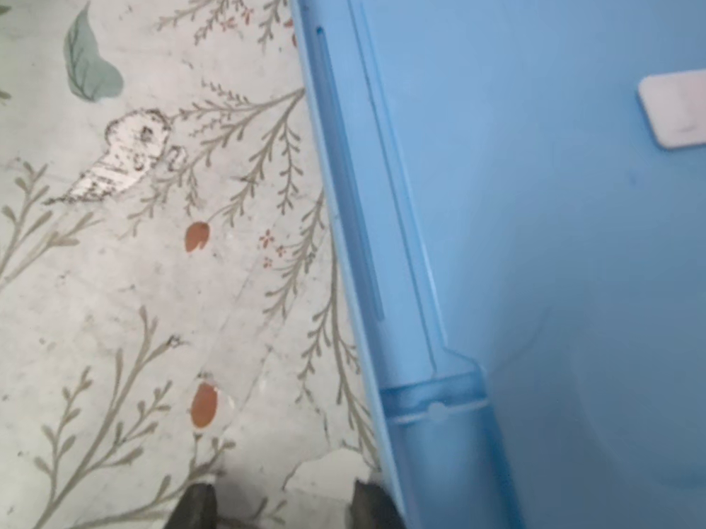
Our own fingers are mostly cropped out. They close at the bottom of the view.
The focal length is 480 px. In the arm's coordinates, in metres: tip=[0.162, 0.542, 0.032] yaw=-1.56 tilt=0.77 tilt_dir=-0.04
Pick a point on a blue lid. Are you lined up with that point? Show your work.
Blue lid: at (675, 269)
Spot straight below the gripper: (277, 505)
Gap right in the image: about 0.092 m
Gap up in the image: about 0.047 m
Image right, in the arm's axes = (cos(yaw), sin(yaw)) = (cos(-1.56), sin(-1.56)) = (0.011, -1.000)
Image up, in the arm's axes = (-sin(yaw), cos(yaw)) = (1.000, 0.011)
Move = gap right * image right + gap up * image up = 0.092 * (0.011, -1.000) + 0.047 * (1.000, 0.011) = (0.048, -0.091) m
New position = tip + move = (0.162, 0.542) + (0.048, -0.091) = (0.210, 0.451) m
Distance to move = sqrt(0.048^2 + (-0.091)^2) = 0.103 m
Lined up (within 0.02 m)? 0.103 >= 0.02, so no
